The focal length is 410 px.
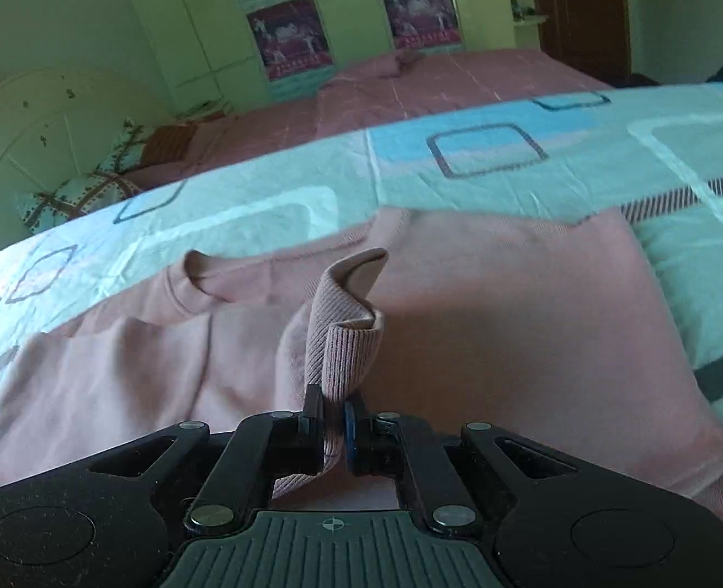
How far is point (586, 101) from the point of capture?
0.425 meters

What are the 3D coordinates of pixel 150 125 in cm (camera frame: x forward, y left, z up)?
(181.6, 108.0, 88.7)

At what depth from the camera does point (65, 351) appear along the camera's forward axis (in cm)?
29.3

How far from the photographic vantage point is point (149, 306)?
0.309 m

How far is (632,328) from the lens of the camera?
0.192m

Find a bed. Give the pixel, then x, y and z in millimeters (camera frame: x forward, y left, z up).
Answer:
(583, 159), at (331, -209, 125)

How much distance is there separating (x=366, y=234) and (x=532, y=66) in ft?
4.567

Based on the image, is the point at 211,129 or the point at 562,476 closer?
the point at 562,476

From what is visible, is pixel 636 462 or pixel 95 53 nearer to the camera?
pixel 636 462

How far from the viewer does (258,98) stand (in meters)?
2.190

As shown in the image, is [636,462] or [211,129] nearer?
[636,462]

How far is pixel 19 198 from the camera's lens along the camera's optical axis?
967mm

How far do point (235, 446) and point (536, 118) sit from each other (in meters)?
0.465

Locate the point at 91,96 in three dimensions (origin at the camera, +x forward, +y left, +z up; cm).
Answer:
(135.0, 114.9, 86.5)

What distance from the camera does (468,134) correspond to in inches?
16.22

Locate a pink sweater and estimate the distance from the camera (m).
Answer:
[500,358], 0.204 m

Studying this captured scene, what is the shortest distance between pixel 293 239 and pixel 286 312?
0.096 m

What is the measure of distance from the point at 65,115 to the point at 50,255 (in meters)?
1.193

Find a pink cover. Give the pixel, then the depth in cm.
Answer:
(445,81), 130.5 cm

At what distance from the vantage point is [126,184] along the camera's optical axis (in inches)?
46.13
